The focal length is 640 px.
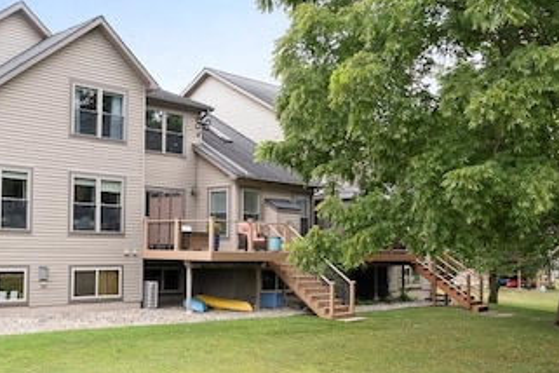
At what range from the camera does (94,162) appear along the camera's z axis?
17562 millimetres

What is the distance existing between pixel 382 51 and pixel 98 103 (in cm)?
1044

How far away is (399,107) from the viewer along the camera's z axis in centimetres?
1017

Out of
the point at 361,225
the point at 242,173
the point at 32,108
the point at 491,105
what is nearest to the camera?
the point at 491,105

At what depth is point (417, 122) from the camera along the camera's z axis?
1033 centimetres

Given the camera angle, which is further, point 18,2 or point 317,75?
point 18,2

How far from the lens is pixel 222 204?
2020cm

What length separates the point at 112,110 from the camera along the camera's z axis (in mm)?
18295

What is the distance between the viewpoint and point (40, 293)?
16055mm

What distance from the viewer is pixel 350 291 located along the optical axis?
61.8 ft

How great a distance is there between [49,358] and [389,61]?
7.36 meters

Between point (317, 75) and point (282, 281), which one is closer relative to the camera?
point (317, 75)

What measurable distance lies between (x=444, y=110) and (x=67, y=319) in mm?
10122

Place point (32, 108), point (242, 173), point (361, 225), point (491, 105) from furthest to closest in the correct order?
point (242, 173), point (32, 108), point (361, 225), point (491, 105)

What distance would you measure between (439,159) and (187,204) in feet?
38.7

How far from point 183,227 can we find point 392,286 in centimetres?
1156

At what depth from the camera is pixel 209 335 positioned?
13.8 m

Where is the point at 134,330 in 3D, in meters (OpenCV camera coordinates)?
(-3.22, 3.21, 13.88)

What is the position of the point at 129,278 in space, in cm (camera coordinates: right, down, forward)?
(-435, 265, 1812)

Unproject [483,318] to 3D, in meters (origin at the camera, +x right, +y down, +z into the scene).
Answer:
(5.68, 3.76, 19.20)

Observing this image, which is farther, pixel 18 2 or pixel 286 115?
pixel 18 2

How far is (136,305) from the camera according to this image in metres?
18.1

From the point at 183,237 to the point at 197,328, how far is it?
4101mm
